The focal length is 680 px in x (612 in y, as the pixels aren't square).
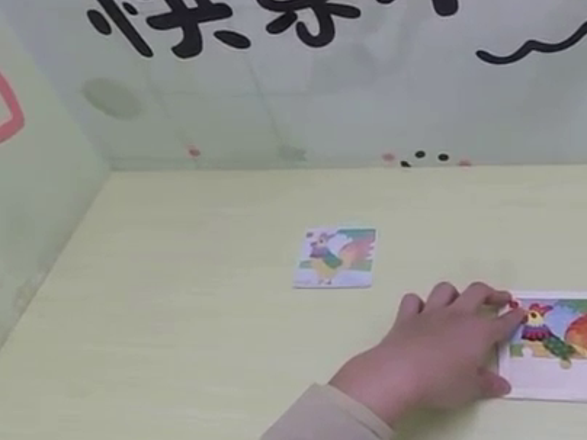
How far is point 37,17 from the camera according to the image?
2.163 ft

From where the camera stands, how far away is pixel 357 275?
26.06 inches

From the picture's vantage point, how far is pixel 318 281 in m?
0.672

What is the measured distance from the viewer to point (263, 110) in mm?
701

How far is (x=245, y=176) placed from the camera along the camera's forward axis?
79.2 centimetres

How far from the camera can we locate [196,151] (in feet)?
2.593

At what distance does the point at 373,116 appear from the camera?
0.684m

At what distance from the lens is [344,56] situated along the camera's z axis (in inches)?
24.29

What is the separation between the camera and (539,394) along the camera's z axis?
536 millimetres
